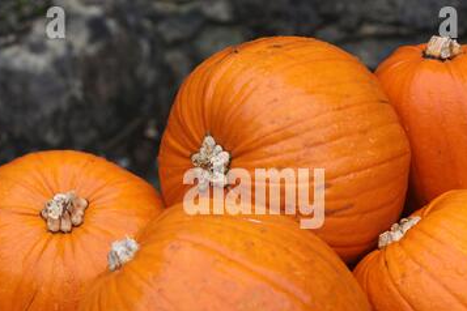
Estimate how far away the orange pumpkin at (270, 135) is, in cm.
112.5
